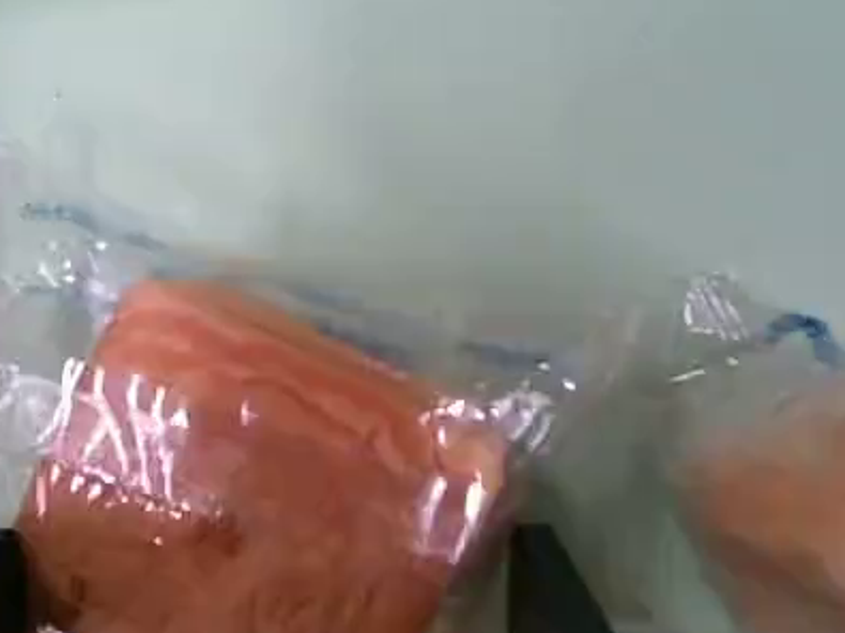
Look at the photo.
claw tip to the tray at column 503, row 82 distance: 0.101 m.
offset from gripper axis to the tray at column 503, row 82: Right by 0.047 m, then up by 0.086 m.
